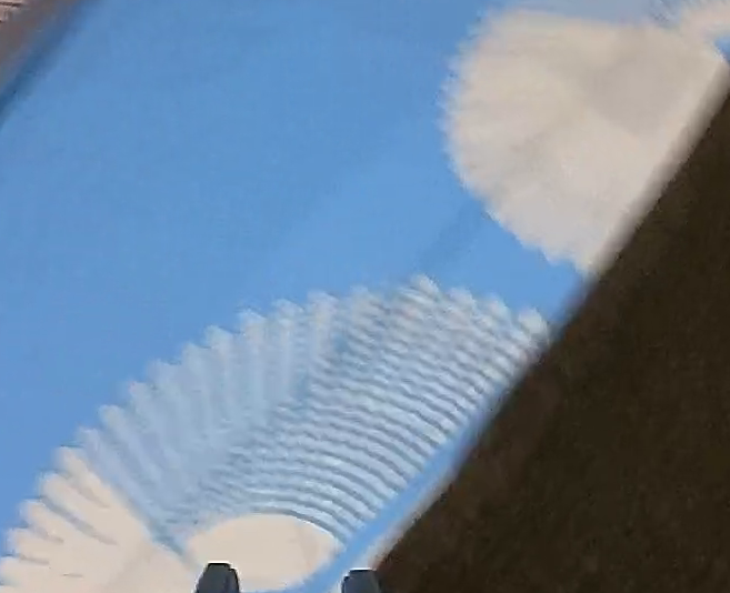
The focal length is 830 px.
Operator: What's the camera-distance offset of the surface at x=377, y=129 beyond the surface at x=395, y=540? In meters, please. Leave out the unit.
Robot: 0.150
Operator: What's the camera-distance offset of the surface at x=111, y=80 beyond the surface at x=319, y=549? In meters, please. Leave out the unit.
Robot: 0.353
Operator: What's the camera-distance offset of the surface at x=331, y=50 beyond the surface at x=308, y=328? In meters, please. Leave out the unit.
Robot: 0.138
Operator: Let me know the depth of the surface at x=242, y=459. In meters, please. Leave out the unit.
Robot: 0.301
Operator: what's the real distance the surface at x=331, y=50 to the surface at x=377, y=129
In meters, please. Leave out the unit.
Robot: 0.098
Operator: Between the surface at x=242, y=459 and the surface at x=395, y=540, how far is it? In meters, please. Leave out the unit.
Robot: 0.079
